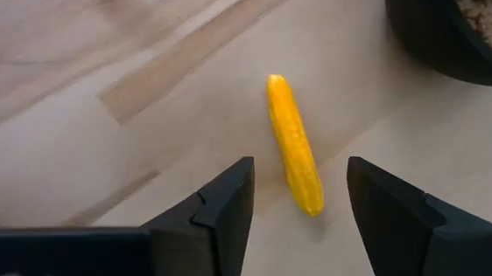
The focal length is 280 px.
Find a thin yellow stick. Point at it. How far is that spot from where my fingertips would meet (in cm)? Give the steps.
Where the fingertips would meet: at (306, 171), depth ≈ 11.0 cm
Thin yellow stick: at (294, 144), depth ≈ 12.8 cm
Forward = object depth - fingertip depth = 12.8 - 11.0 = 1.8 cm
Right of the fingertips ≈ -0.4 cm
Down from the fingertips ≈ -0.9 cm
Total distance = sqrt(forward^2 + right^2 + down^2) = sqrt(1.8^2 + (-0.4)^2 + (-0.9)^2) = 2.1 cm
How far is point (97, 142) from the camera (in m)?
0.13
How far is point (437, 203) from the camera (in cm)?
7.0
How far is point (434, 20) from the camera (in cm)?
9.8
